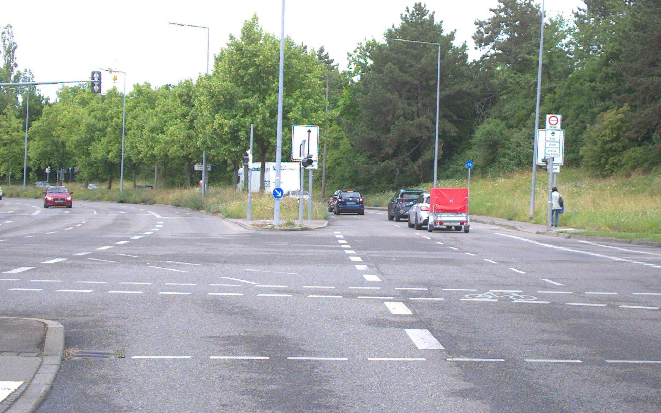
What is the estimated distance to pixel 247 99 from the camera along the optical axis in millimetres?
61689

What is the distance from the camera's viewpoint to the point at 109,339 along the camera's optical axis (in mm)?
11284

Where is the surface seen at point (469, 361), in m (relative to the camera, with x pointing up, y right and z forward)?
(-1.38, 1.24, 10.34)

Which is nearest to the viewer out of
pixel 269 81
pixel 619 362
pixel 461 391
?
pixel 461 391

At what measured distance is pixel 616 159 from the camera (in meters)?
71.6

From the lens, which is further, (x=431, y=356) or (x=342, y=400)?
(x=431, y=356)

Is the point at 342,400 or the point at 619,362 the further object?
the point at 619,362

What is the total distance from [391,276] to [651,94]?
180ft

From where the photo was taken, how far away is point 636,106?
234 feet

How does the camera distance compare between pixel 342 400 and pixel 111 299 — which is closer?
pixel 342 400

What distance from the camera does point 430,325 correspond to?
12.9 metres

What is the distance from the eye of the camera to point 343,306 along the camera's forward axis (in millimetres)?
14927

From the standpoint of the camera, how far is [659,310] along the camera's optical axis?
1500cm

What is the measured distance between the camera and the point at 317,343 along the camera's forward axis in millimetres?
11338

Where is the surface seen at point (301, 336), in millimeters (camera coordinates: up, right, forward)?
(-1330, -267, 11795)

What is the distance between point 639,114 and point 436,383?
6351 cm

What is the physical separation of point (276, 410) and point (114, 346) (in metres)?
3.40

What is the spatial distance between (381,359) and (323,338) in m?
1.41

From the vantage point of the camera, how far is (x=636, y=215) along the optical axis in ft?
150

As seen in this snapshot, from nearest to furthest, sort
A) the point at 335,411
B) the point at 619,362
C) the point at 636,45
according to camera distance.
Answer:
the point at 335,411, the point at 619,362, the point at 636,45

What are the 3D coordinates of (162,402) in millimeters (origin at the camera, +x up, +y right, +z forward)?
(-1396, -1162, 8258)

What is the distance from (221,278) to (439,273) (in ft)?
14.5

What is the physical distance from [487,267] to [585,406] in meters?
15.7
